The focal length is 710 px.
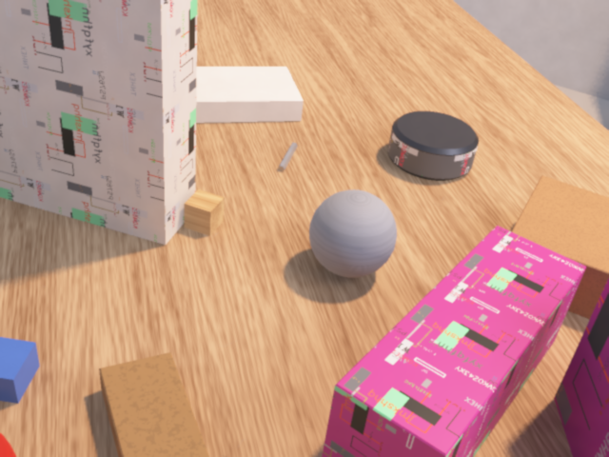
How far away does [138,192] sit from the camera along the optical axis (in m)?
0.540

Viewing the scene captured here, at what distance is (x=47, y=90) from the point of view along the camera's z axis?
0.514m

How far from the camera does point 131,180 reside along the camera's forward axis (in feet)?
1.757

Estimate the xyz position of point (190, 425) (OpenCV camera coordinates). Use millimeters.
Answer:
(-64, 111, 401)

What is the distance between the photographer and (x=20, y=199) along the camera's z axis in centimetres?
58.4

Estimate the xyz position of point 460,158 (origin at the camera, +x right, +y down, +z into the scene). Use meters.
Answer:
(0.146, -0.066, 0.668)

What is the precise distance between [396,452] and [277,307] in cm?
17.7

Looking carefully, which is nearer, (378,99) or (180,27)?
(180,27)

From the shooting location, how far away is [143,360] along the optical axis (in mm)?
436

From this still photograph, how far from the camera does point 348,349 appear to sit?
48.9 cm

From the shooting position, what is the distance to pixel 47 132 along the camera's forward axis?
1.759 feet

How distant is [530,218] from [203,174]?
288 mm

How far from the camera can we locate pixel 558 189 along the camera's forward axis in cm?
60.1

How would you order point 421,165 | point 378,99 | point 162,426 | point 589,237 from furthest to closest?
point 378,99 → point 421,165 → point 589,237 → point 162,426

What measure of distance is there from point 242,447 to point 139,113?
238mm

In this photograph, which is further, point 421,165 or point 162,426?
point 421,165

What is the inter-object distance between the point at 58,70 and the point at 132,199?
0.107m

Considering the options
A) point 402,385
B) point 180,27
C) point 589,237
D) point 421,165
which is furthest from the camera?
point 421,165

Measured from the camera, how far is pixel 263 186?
645 mm

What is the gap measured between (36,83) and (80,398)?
23.0 centimetres

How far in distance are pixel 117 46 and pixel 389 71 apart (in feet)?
1.555

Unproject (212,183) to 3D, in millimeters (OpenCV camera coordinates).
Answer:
(-83, -41, 640)
